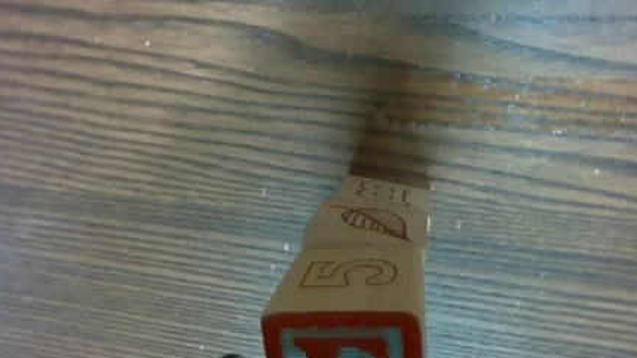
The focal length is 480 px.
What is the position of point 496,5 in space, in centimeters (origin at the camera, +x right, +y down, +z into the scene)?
(5.6, -5.4, 14.8)

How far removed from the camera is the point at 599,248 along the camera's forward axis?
0.520 feet

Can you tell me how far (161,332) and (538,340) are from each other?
0.153 m

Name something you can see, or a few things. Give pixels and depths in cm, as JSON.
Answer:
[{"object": "tower", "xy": [354, 290], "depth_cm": 9.4}]

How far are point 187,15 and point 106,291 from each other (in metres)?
0.118

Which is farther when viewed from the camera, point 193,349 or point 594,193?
point 193,349

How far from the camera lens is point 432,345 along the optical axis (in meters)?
0.182

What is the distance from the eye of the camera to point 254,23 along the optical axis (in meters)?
0.166

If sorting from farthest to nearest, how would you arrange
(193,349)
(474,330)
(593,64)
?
(193,349), (474,330), (593,64)

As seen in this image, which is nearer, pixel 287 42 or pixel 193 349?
pixel 287 42

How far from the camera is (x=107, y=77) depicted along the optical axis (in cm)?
18.2

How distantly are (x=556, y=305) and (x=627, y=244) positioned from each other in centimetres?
3.3

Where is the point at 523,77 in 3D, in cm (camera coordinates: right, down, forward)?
(6.6, -3.2, 15.1)

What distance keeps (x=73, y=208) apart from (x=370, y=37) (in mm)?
134

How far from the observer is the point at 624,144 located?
0.149 metres

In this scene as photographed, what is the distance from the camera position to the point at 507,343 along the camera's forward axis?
175mm

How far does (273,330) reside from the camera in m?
0.088

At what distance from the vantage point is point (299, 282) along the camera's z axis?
98 millimetres
